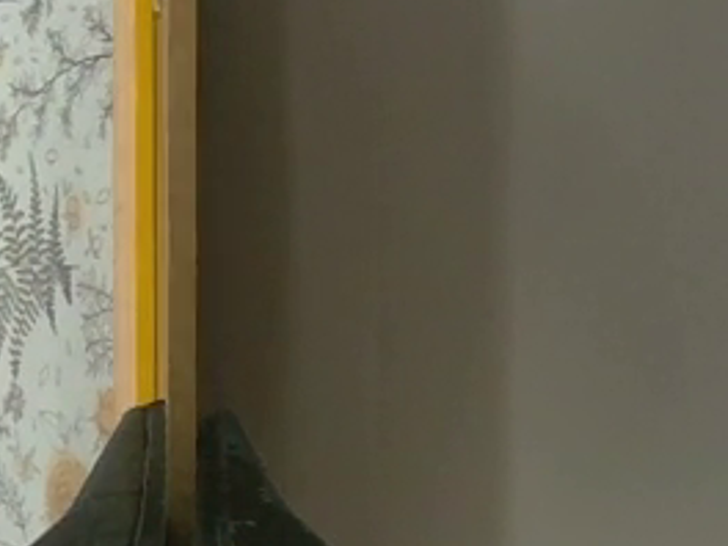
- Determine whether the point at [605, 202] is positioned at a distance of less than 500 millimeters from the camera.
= yes
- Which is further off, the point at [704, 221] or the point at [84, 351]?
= point at [84, 351]
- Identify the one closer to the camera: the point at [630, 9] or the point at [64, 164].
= point at [630, 9]
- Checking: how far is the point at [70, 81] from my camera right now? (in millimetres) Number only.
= 462
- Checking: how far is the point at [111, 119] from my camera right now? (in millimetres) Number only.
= 426
